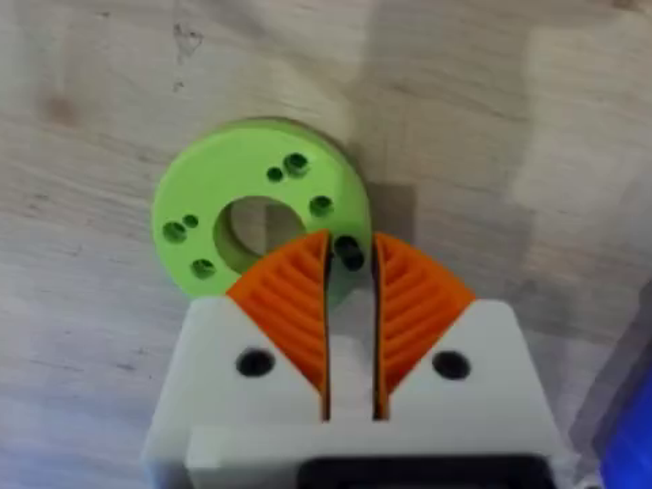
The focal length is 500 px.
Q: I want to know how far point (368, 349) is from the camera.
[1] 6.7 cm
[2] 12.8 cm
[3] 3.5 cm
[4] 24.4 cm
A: 4
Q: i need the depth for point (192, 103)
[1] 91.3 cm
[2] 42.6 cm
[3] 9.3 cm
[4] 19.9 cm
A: 4
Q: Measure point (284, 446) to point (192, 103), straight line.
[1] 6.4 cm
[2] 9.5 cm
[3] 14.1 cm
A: 3
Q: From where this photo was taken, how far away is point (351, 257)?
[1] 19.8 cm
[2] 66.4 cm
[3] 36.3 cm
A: 1
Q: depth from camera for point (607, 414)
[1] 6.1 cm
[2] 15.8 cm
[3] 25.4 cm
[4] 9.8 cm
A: 3
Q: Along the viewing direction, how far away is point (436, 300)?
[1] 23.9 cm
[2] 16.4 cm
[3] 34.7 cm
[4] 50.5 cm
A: 2
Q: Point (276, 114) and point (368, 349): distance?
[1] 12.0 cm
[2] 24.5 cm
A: 1
